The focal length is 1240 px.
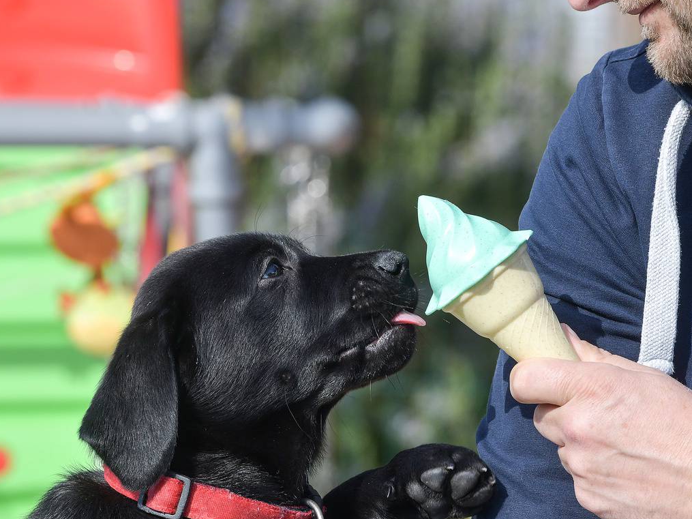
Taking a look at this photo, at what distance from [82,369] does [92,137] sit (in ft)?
3.42

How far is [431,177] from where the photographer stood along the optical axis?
674 cm

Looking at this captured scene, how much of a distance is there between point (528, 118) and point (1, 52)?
354cm

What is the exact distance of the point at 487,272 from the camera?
4.50 feet

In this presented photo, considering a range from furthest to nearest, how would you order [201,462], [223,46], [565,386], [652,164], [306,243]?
[223,46] > [306,243] > [201,462] > [652,164] > [565,386]

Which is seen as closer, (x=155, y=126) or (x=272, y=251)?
(x=272, y=251)

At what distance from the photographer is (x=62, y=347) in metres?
3.93

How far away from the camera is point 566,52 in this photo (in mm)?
7327

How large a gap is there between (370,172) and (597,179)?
5.11 m

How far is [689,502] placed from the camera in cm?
133

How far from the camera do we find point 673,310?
1.57m

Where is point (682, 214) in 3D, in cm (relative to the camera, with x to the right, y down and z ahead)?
(44, -6, 163)

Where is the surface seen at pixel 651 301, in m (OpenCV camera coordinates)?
(0.39, 0.05, 1.57)

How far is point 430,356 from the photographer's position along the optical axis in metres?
6.64

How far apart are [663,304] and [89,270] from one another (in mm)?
2190

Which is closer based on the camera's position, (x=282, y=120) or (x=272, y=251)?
(x=272, y=251)

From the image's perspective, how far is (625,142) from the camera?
5.47ft

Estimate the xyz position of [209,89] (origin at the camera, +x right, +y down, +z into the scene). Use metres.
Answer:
(-0.77, -0.96, 7.00)

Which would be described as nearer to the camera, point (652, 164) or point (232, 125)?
point (652, 164)

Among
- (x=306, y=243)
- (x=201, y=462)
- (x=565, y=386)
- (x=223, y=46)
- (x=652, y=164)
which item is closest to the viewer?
(x=565, y=386)

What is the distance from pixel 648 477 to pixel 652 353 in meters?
0.26

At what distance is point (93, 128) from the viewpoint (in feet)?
10.2

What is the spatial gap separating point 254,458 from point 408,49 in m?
5.04
